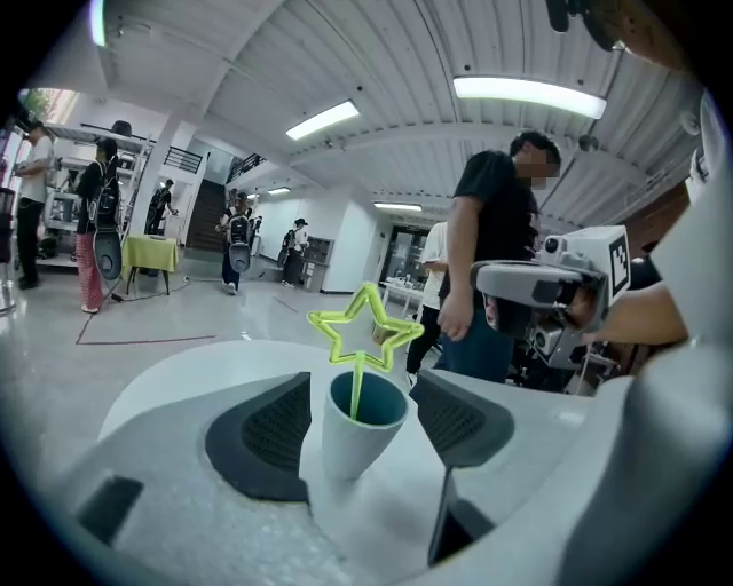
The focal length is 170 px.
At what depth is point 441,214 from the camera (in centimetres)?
406.7

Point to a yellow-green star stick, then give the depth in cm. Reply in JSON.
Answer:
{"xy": [363, 326], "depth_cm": 280.8}

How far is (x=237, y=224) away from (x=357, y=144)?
220.6 cm

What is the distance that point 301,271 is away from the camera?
160.65 inches

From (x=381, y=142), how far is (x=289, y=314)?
9.488ft

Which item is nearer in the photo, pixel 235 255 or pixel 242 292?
pixel 235 255

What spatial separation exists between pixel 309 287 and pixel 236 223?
2195 mm

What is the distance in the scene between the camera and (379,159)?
2.813m

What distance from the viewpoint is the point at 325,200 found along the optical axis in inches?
162.53

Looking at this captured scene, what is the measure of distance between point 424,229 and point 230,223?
4.459 m

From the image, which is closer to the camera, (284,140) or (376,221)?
(284,140)

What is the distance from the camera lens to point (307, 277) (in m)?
4.018

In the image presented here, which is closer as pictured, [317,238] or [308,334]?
[308,334]

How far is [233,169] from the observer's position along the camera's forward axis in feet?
18.366

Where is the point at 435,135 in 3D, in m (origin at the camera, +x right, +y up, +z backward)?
(0.881, 1.978, -1.666)

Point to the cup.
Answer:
(356, 427)

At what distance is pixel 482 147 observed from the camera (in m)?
1.702

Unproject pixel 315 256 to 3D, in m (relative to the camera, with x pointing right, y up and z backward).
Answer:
(-1.275, 0.860, -4.210)

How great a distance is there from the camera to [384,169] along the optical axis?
3137 millimetres
